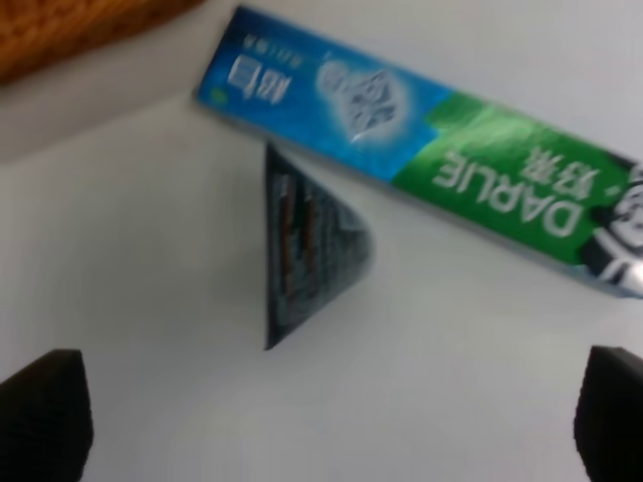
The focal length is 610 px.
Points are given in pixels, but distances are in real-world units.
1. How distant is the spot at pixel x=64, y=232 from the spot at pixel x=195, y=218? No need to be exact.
0.08 meters
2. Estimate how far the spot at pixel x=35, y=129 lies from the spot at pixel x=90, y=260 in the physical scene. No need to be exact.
0.09 meters
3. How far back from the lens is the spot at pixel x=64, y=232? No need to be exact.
0.37 meters
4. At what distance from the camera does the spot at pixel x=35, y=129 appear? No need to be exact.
0.38 meters
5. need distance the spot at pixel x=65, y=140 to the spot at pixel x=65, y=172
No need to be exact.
0.02 meters
